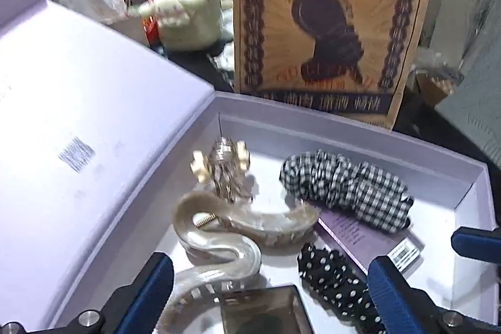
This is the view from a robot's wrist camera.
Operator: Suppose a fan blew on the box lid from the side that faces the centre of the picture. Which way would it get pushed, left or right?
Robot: left
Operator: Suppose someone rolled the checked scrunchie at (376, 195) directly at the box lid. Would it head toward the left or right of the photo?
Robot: left
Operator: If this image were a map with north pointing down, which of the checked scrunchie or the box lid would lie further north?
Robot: the checked scrunchie
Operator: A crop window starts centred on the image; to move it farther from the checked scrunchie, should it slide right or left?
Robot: left
